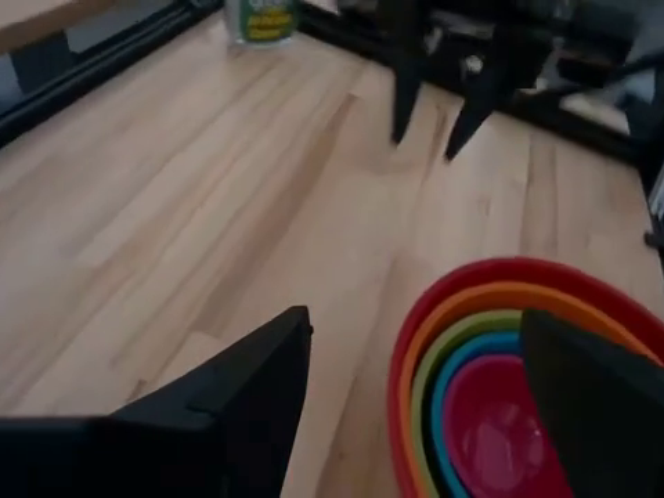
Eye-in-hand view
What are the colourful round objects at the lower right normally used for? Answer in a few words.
Holding or mixing food
Should the end effector go left or right so it's aligned with the bowls @ (494, 401)?
right
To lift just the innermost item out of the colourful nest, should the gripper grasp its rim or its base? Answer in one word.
Rim
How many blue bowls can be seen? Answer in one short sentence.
There is one blue bowl.
